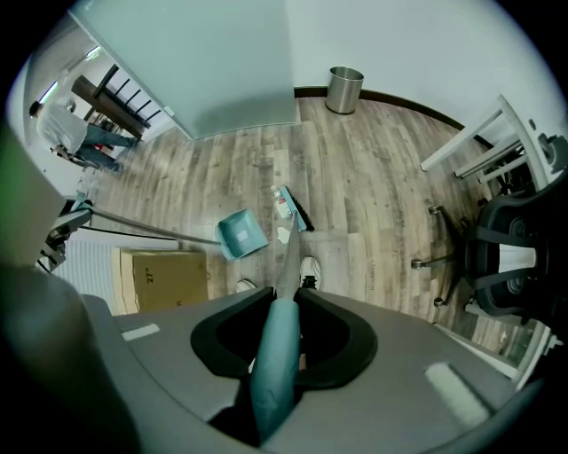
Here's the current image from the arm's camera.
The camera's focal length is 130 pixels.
Prompt: i need the depth for the spot at pixel 359,297
Response: 616 mm

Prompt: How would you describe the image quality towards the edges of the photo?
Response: Wide-angle distortion with dark corners.

Prompt: distance the spot at pixel 209,160 and the spot at pixel 382,293
Response: 1412 mm

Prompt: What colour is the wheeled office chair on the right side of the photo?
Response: The wheeled office chair is mainly black.

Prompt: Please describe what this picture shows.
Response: A gripper holds a broom over a wood-patterned floor beside a dustpan and some litter, with a cardboard box, a metal bin, an office chair and a person elsewhere in the room.

